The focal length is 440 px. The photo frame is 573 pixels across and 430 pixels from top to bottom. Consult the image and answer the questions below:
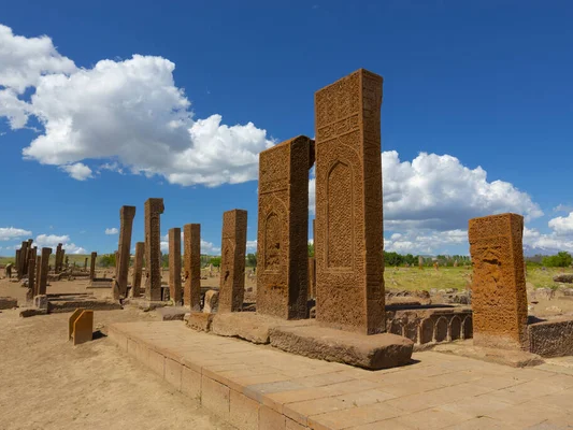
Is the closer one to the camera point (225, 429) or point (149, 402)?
point (225, 429)

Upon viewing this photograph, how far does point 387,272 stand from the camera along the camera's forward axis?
38.8 m

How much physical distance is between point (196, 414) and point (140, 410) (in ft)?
2.75

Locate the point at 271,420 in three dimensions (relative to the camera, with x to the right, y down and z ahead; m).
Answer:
(-0.12, 1.66, 3.52)

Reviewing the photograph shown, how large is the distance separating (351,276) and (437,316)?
177cm

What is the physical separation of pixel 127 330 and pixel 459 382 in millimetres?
6050

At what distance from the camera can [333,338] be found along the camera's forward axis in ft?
16.9

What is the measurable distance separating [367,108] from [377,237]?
5.47ft

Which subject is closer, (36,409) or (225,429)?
(225,429)

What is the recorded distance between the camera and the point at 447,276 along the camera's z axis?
31.7 metres

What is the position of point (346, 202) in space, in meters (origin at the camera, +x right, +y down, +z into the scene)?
(0.80, -0.17, 5.83)

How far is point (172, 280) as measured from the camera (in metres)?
14.1

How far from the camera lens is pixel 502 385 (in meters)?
4.17

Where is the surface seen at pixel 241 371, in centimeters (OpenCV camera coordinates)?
(-47, 164, 459)

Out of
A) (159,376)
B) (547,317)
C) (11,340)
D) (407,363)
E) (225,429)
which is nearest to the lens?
(225,429)

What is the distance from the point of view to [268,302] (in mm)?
7140

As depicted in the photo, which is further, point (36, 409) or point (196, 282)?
point (196, 282)

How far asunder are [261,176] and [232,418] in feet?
14.1

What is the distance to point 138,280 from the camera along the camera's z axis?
632 inches

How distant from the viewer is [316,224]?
6333 mm

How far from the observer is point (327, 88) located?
6.32 meters

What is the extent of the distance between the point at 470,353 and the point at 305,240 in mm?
2785

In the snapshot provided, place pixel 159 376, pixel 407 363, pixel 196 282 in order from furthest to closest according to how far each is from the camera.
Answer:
pixel 196 282 → pixel 159 376 → pixel 407 363
